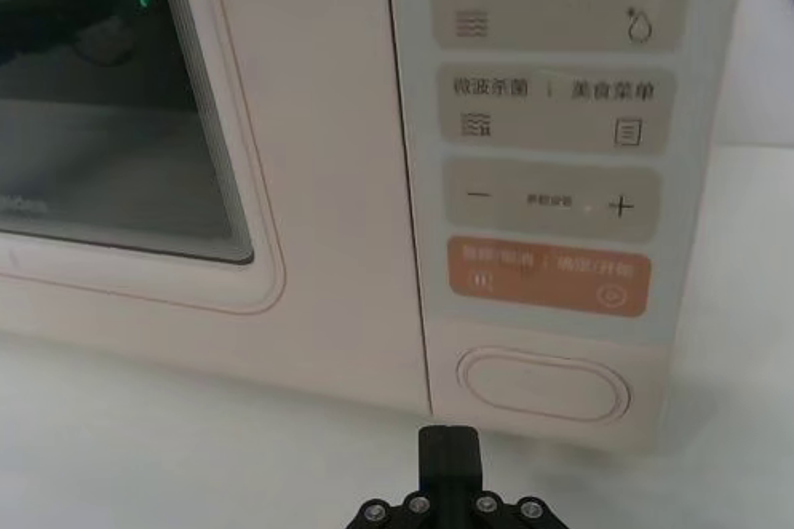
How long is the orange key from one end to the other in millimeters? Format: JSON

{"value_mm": 59}

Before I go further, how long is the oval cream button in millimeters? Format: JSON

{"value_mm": 57}

